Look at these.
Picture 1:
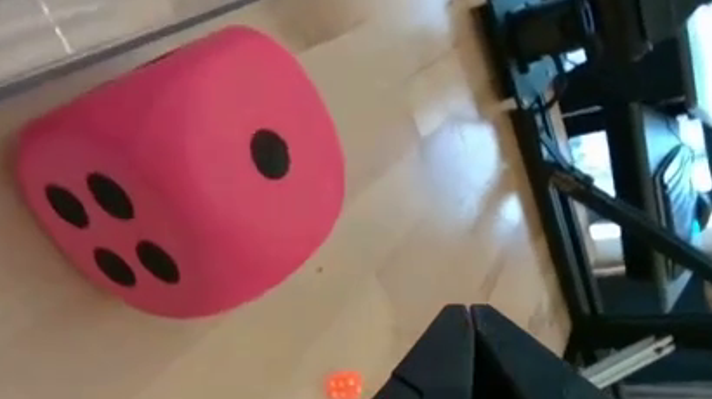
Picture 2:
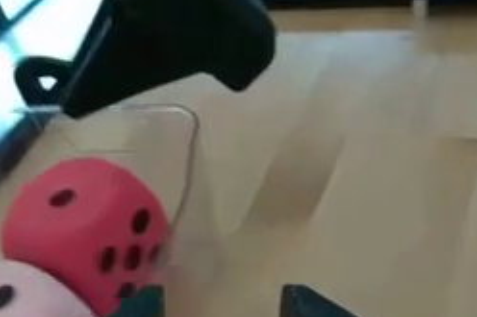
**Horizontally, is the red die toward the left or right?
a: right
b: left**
b

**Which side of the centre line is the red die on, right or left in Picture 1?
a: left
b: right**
a

